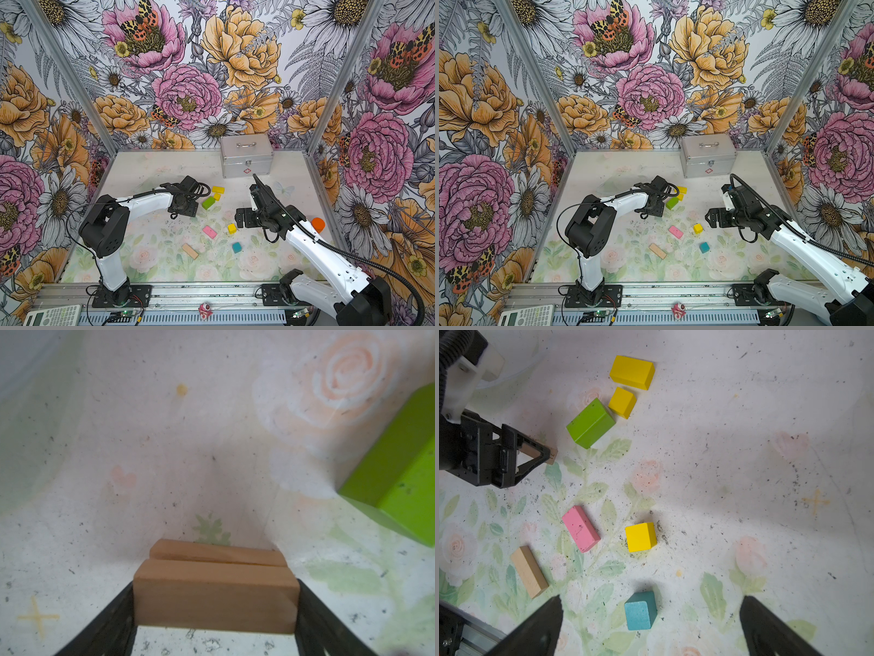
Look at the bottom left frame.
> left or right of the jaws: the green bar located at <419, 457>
Right!
